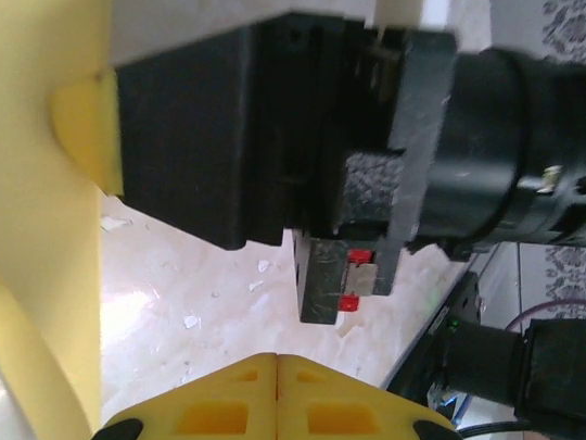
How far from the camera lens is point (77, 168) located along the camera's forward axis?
137 mm

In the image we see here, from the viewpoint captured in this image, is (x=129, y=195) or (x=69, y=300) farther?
(x=69, y=300)

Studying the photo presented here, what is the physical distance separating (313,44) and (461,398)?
1.413 ft

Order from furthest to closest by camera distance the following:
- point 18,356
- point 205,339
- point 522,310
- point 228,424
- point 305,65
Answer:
point 522,310 → point 205,339 → point 18,356 → point 305,65 → point 228,424

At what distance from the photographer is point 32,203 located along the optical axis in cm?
12.6

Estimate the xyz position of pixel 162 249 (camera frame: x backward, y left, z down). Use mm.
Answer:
(-164, 51, 11)

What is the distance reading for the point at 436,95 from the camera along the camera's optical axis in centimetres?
8.1

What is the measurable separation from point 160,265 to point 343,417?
4.33 inches

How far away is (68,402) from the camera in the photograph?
139 mm

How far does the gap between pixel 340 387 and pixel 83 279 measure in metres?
0.103

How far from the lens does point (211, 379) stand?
0.078m

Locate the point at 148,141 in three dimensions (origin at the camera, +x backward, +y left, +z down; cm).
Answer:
(-10.7, 3.7, -2.0)

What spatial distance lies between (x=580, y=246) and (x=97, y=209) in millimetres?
155

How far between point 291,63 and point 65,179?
0.083 meters

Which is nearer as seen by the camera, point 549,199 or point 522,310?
point 549,199

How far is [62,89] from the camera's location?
11.7cm

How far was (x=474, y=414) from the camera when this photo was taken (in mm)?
502

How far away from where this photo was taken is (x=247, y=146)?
109mm

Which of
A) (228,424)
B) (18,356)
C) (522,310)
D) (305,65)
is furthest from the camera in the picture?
(522,310)

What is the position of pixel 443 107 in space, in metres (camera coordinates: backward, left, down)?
(-0.082, -0.029, -0.022)

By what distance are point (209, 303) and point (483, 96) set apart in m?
0.132

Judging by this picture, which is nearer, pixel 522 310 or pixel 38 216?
pixel 38 216

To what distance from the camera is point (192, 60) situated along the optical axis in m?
0.099
